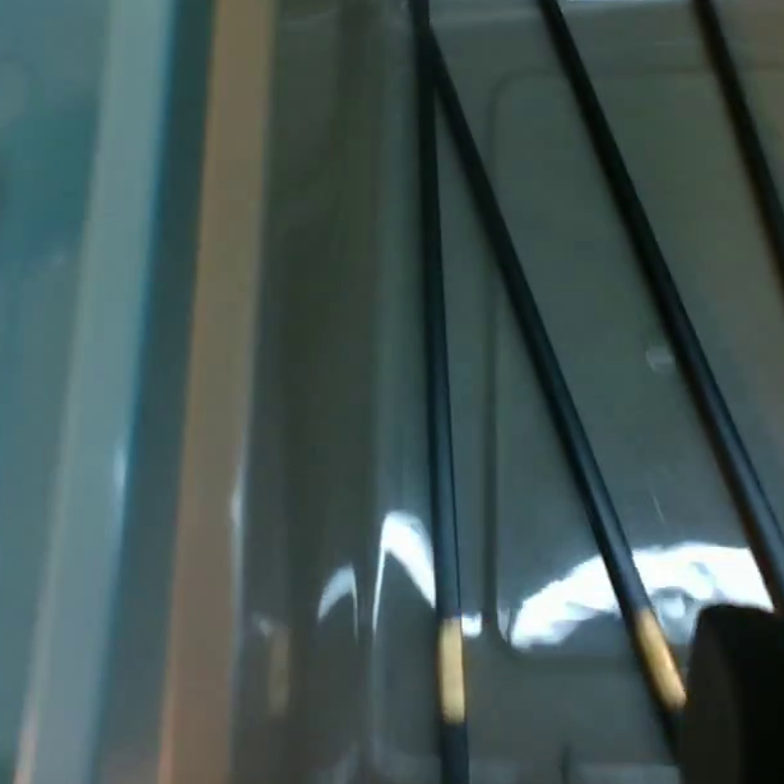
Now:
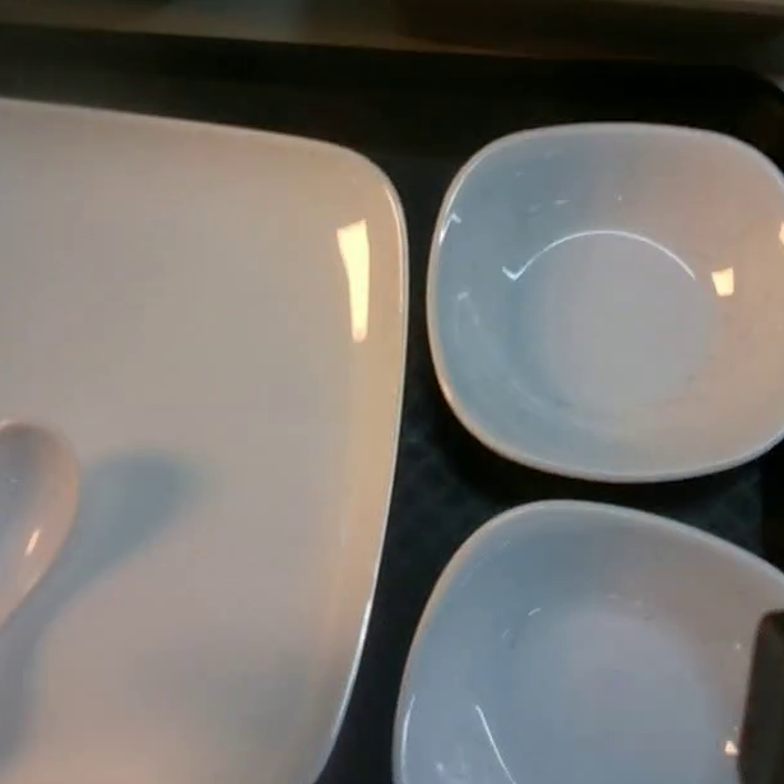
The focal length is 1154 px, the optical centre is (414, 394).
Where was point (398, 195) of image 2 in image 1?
out of view
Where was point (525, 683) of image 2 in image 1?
out of view
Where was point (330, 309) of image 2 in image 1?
out of view
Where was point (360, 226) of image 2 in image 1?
out of view
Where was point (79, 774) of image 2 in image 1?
out of view
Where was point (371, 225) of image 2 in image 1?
out of view
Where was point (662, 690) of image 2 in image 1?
out of view
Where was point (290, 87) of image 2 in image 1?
out of view
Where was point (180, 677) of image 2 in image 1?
out of view
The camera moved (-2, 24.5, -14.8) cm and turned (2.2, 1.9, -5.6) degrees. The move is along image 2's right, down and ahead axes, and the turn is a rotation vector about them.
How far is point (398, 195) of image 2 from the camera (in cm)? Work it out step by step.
In image 1: out of view, so can't triangulate
Estimated depth ≈ 40.2 cm
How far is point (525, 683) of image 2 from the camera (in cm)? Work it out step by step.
In image 1: out of view, so can't triangulate
Estimated depth ≈ 37.4 cm
